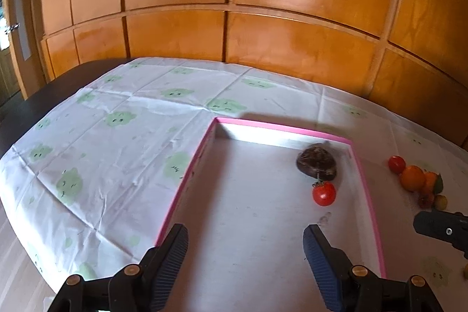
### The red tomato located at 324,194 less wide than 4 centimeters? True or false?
true

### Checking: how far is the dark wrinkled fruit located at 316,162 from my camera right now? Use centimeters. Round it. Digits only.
23

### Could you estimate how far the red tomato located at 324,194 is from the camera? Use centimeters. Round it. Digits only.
21

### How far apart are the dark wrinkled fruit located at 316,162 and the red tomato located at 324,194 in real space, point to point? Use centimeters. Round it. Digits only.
4

